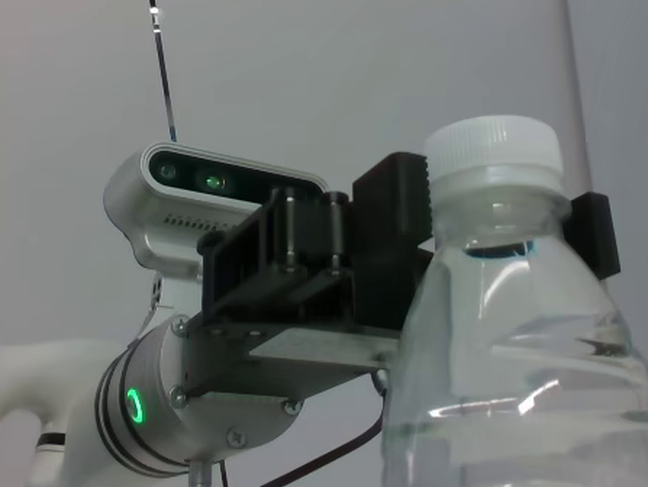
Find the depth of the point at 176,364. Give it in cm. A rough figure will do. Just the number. 29
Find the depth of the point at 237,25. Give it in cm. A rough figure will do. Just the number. 72
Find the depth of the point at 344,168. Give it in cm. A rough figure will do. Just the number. 75
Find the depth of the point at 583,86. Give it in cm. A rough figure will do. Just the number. 77
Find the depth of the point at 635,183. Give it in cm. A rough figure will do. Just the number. 72
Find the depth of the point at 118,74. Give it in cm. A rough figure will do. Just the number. 70
